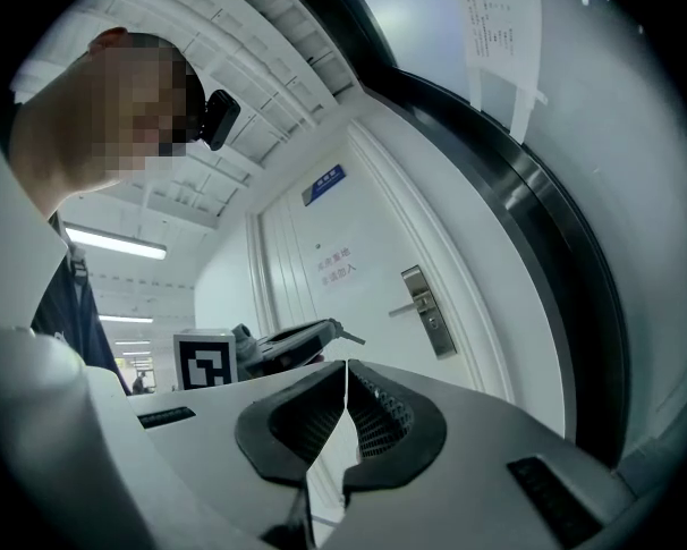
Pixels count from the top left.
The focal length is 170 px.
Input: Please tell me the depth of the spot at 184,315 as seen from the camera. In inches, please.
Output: I'd estimate 76.4 in.
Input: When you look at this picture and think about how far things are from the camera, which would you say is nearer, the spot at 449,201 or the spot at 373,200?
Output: The spot at 449,201 is closest.
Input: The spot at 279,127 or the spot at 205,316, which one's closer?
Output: Pretty sure it's the spot at 279,127.
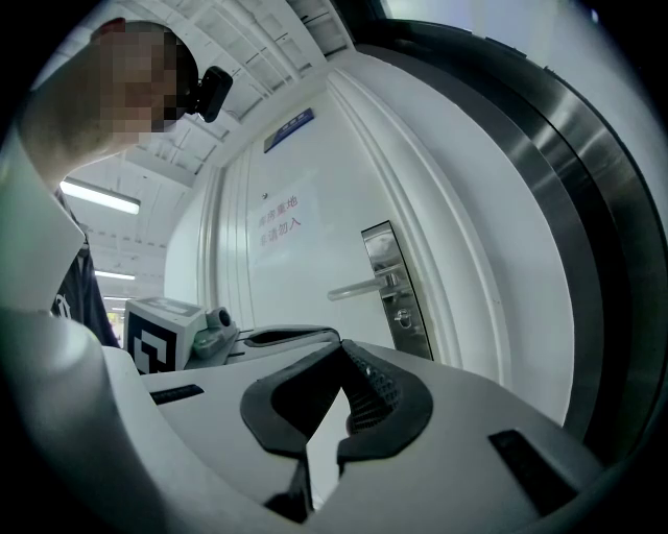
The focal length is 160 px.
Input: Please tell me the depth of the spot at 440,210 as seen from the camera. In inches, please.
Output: I'd estimate 9.6 in.
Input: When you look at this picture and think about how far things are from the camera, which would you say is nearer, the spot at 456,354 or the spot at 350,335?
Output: The spot at 456,354 is closest.
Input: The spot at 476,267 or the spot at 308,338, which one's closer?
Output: Pretty sure it's the spot at 308,338.
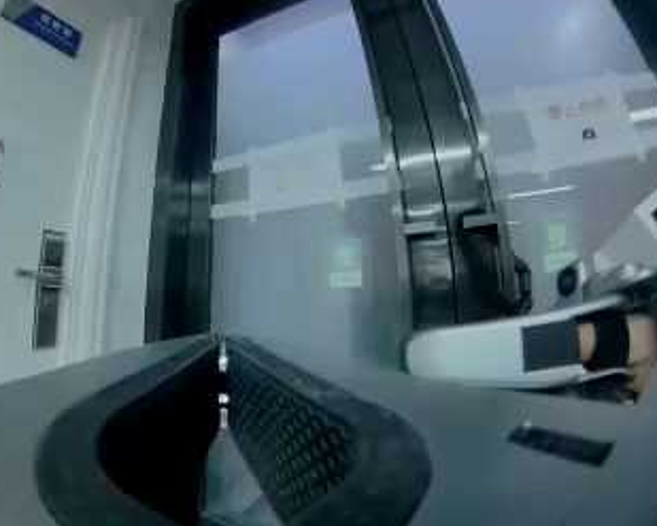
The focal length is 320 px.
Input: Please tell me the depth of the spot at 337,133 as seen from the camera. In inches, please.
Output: I'd estimate 41.5 in.
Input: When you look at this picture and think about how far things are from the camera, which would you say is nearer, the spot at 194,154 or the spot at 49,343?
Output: The spot at 49,343 is closest.
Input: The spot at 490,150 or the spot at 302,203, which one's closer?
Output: Pretty sure it's the spot at 490,150.
